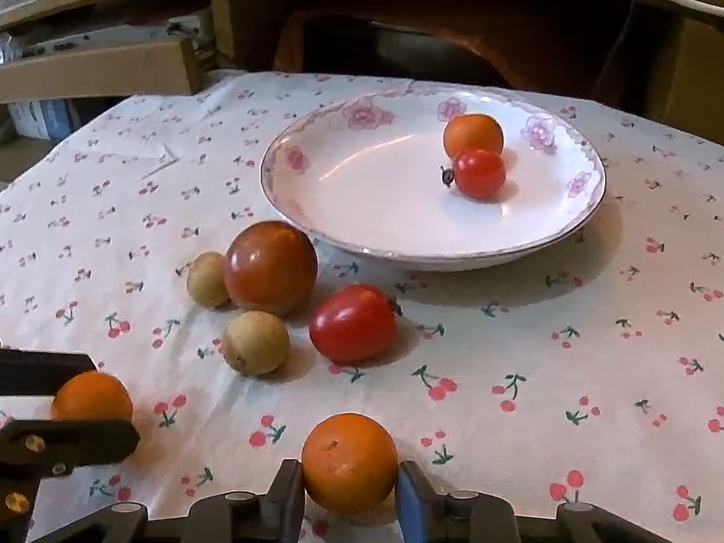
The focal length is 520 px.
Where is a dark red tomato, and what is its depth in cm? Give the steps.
Location: (351, 323)
Opposite edges: (316, 347), (391, 302)
Size in pixels = √((391 - 316)² + (347 - 302)²) = 87 px
Real size ≈ 3.5 cm
Distance from the camera = focal length · real size / size in pixels = 520 · 3.5 / 87 = 20.9 cm
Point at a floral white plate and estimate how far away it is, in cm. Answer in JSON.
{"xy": [355, 170], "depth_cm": 29.8}
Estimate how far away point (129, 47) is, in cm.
41.6
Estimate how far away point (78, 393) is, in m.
0.174
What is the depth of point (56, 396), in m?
0.176
